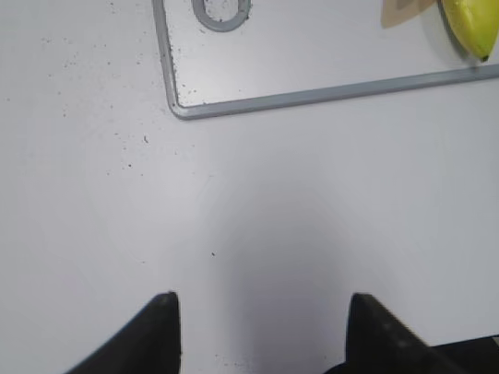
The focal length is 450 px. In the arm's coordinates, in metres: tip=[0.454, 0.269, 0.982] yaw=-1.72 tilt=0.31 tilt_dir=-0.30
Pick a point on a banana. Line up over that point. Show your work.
Banana: at (473, 18)
Going straight down, the gripper lands at: (246, 238)
Offset right in the image ≈ 0.147 m
Offset up in the image ≈ 0.148 m
Image right, in the arm's axes = (cos(yaw), sin(yaw)) = (cos(-1.72), sin(-1.72)) = (-0.149, -0.989)
Image up, in the arm's axes = (-sin(yaw), cos(yaw)) = (0.989, -0.149)
Move = offset right * image right + offset up * image up = 0.147 * (-0.149, -0.989) + 0.148 * (0.989, -0.149) = (0.124, -0.167) m
New position = tip + move = (0.454, 0.269) + (0.124, -0.167) = (0.578, 0.102) m
Distance to move = sqrt(0.124^2 + (-0.167)^2) = 0.208 m
Already lined up (within 0.02 m)? 0.208 >= 0.02, so no
